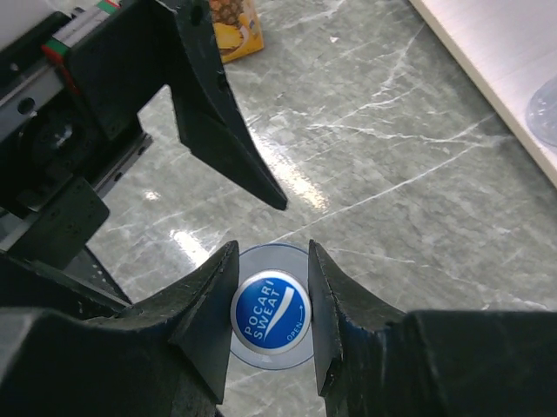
farther one between pixel (164,340) and pixel (516,253)	Pixel (516,253).
further back: pixel (432,119) or pixel (78,107)	Pixel (432,119).
distance between pixel (33,160) and pixel (78,107)	27 millimeters.
pixel (419,266) depth value	372 millimeters.
range pixel (516,253) to pixel (164,340)	402 millimeters.
distance between pixel (419,266) and pixel (24,379)	382 millimeters.
